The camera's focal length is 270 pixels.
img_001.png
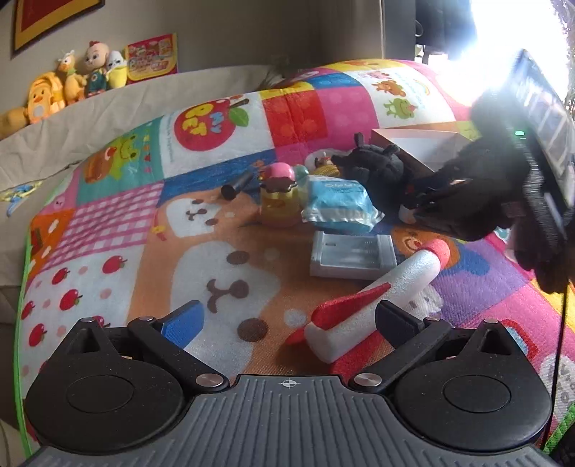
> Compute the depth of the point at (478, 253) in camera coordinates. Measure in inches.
10
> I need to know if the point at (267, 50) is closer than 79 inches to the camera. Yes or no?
Yes
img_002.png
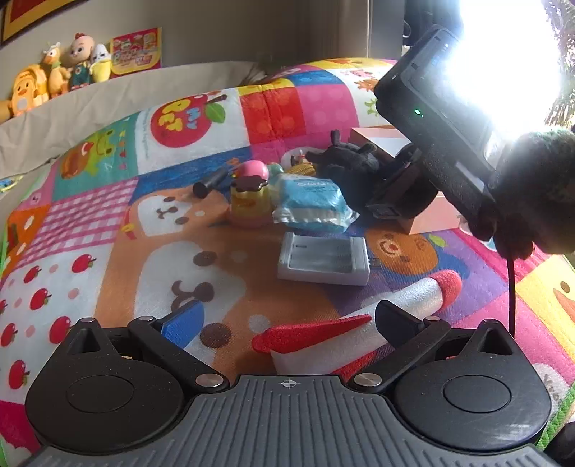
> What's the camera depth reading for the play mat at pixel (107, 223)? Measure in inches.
11
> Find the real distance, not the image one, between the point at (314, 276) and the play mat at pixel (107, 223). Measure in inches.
11
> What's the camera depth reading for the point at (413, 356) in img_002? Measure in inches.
3
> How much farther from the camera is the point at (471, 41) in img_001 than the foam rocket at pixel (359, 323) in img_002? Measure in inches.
37
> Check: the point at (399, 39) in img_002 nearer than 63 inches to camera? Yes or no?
Yes
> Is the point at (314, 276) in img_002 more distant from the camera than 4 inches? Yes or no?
Yes
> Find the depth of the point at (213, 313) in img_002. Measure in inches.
8
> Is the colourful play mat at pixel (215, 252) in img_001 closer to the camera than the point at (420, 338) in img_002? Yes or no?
No
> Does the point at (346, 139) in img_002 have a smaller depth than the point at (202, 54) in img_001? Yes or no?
Yes
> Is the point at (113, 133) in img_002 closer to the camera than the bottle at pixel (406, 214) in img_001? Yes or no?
No
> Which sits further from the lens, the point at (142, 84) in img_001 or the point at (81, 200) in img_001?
point at (142, 84) in img_001
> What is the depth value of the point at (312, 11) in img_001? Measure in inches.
35
